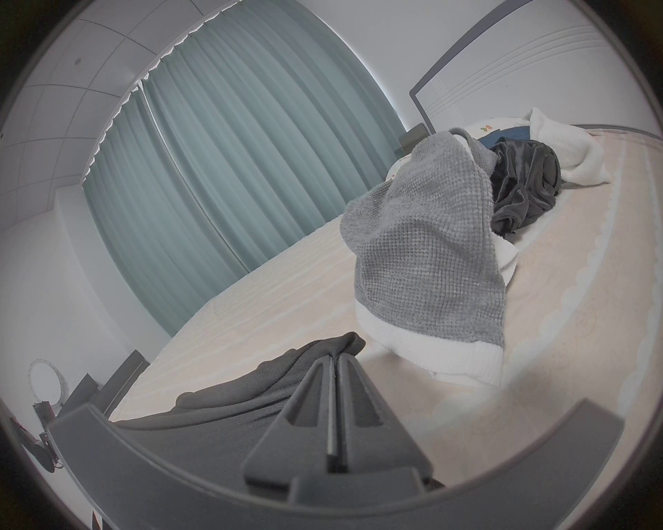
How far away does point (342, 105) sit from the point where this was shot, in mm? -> 1066 mm
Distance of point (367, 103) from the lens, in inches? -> 42.0 in
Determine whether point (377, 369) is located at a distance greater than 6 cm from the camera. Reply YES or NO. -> YES
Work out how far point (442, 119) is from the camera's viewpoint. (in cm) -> 75.0 cm
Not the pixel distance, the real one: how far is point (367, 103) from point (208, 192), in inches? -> 57.1 in
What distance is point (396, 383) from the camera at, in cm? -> 10.7 cm
